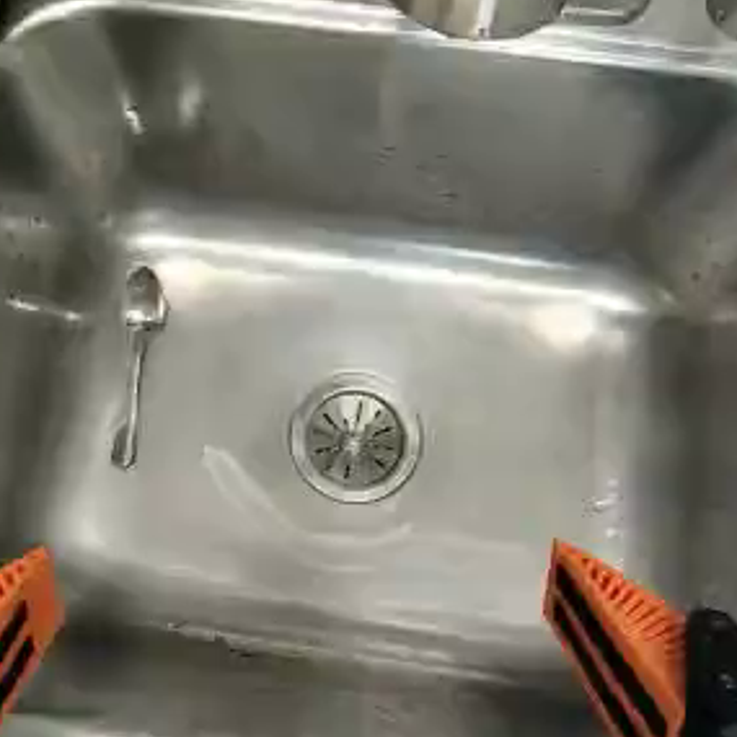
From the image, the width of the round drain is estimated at 4.3 inches.
